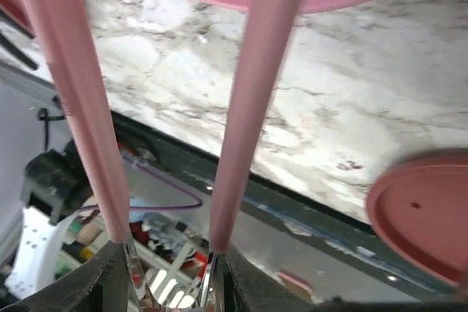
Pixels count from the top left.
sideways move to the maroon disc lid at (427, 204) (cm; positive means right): +16
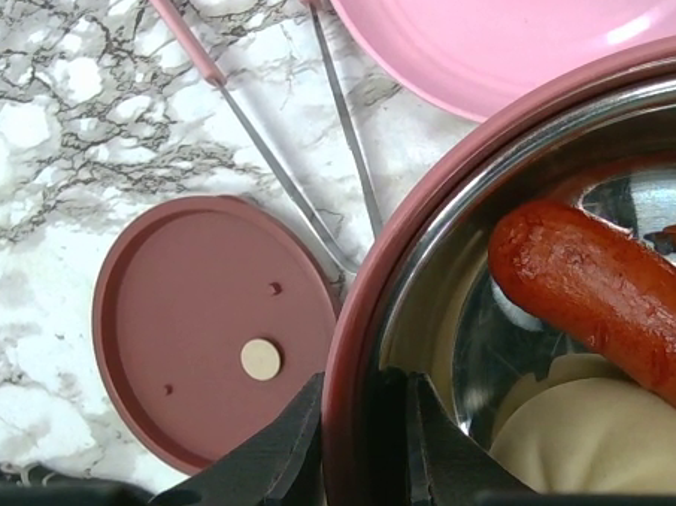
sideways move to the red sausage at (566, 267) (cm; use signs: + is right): +4
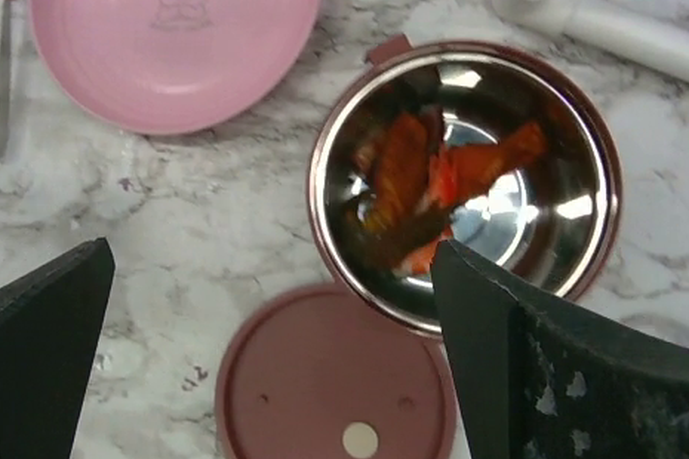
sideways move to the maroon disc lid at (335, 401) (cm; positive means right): +3
